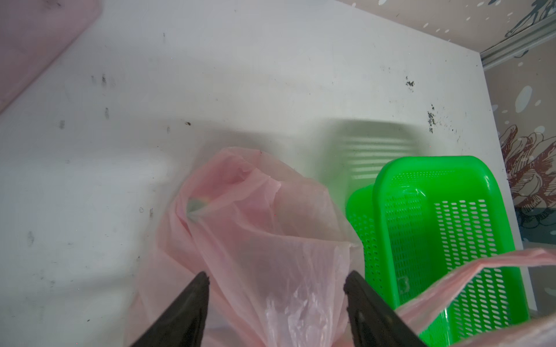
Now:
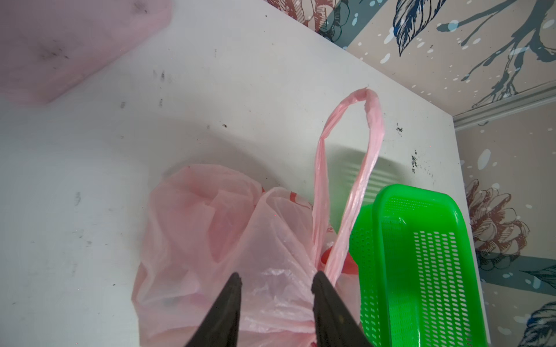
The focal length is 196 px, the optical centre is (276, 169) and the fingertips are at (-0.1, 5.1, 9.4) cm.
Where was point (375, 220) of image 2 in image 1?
[376, 206]
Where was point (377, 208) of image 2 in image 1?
[378, 192]
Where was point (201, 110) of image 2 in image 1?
[156, 111]
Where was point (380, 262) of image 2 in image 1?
[385, 252]
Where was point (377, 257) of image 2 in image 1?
[382, 248]
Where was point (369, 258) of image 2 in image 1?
[374, 249]
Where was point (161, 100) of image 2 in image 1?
[106, 110]
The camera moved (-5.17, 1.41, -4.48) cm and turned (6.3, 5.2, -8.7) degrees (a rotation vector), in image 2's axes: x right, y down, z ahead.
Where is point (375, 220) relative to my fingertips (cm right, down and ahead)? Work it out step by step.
In image 1: (376, 206)
Lens distortion: small
Corrected for the turn = (376, 206) rotated by (-6.3, -5.2, 8.7) degrees = (349, 240)
Shift in x = 349 − 375 = -26 px
Pixels from centre = 349 − 276 = 73 px
Depth = (focal length × move right − pixels from centre × move ahead) / shift = (196 × (-5.17) − 73 × (-4.48)) / (-26) = (-1013.32 − (-327.04)) / (-26) = -686.28 / (-26) = 26.4 cm
Right of the camera ≈ 13.3 cm
Down from the camera ≈ 6.5 cm
From the fingertips = (right, down, depth) − fingertips = (13.3, 6.5, 26.4) − (-0.1, 5.1, 9.4) = (13.4, 1.4, 17.0) cm
Is that point where the fingertips would close? no
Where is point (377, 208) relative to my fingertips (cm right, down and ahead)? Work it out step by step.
In image 1: (378, 192)
Lens distortion: small
Corrected for the turn = (378, 192) rotated by (-6.3, -5.2, 8.7) degrees = (352, 226)
Shift in x = 352 − 377 = -25 px
Pixels from centre = 352 − 276 = 76 px
Depth = (focal length × move right − pixels from centre × move ahead) / shift = (196 × (-5.17) − 76 × (-4.48)) / (-25) = (-1013.32 − (-340.48)) / (-25) = -672.84 / (-25) = 26.9 cm
Right of the camera ≈ 13.9 cm
Down from the camera ≈ 5.1 cm
From the fingertips = (right, down, depth) − fingertips = (13.9, 5.1, 26.9) − (-0.1, 5.1, 9.4) = (14.0, 0.0, 17.5) cm
Is that point where the fingertips would close? no
